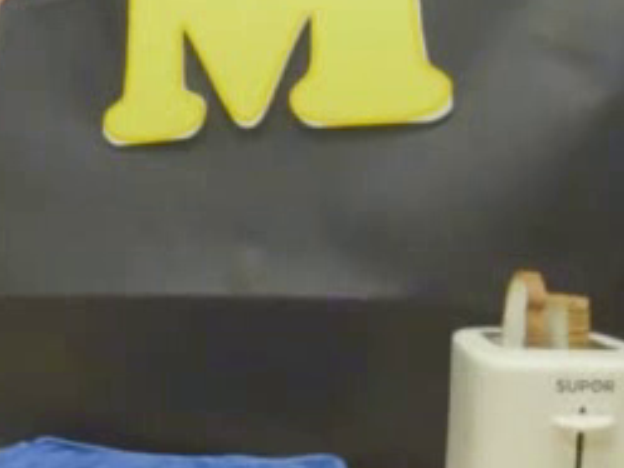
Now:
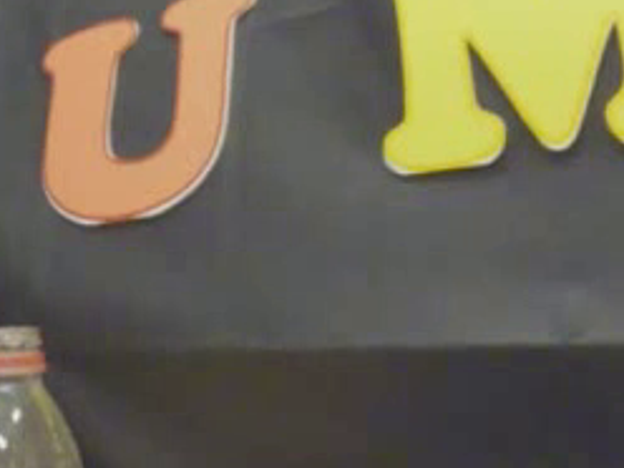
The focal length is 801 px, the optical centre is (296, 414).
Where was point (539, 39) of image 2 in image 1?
[244, 28]
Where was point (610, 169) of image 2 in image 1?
[292, 145]
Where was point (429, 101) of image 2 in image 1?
[144, 82]
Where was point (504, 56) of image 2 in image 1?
[212, 43]
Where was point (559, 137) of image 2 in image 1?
[249, 115]
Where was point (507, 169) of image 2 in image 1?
[204, 143]
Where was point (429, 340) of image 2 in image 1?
[123, 292]
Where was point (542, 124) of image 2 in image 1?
[236, 104]
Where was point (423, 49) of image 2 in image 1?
[146, 35]
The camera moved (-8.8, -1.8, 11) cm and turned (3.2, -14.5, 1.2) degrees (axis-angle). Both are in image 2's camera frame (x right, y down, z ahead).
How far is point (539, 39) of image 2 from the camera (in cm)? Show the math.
In image 1: (244, 28)
Lens distortion: too large to triangulate
Estimated depth ≈ 58.9 cm
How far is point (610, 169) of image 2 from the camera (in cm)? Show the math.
In image 1: (292, 145)
Lens distortion: too large to triangulate
Estimated depth ≈ 57.9 cm
